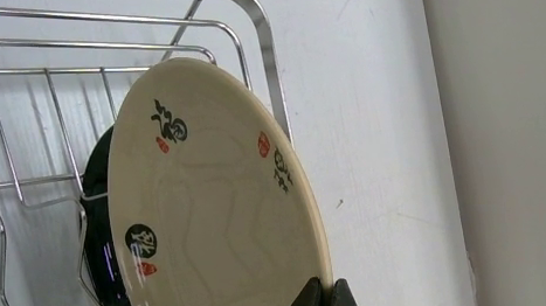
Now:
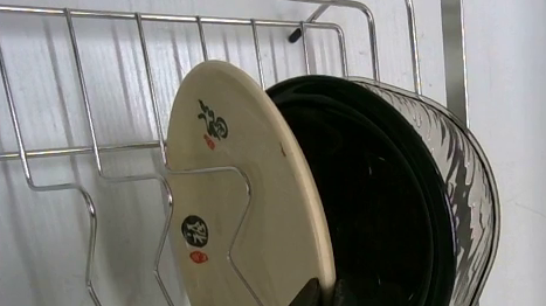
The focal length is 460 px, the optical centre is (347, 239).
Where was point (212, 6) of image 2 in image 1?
[66, 57]
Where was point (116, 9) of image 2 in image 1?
out of view
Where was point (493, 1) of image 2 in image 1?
[352, 36]
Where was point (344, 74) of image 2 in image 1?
hidden
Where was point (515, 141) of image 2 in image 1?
[389, 158]
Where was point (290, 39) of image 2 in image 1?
hidden
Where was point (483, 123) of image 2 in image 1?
[355, 143]
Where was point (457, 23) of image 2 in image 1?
[272, 58]
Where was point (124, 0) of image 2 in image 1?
out of view
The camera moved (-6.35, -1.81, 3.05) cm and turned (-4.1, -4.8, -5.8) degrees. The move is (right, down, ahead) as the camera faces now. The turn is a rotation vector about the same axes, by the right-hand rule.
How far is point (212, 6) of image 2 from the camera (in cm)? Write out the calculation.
In image 1: (66, 57)
Lens distortion: small
Corrected for the turn = (66, 57) rotated by (4.1, 4.8, 5.8) degrees = (129, 1)
Shift in x = 129 − 212 = -83 px
Pixels from centre = 129 − 347 = -218 px
Depth = (focal length × move right − pixels from centre × move ahead) ÷ shift = (460 × (-6.35) − (-218) × 3.05) ÷ (-83) = (-2921 − (-664.9)) ÷ (-83) = -2256.1 ÷ (-83) = 27.2 cm
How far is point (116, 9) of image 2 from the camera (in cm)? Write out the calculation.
In image 1: out of view, so can't triangulate
Depth by eye ≈ 23.9 cm
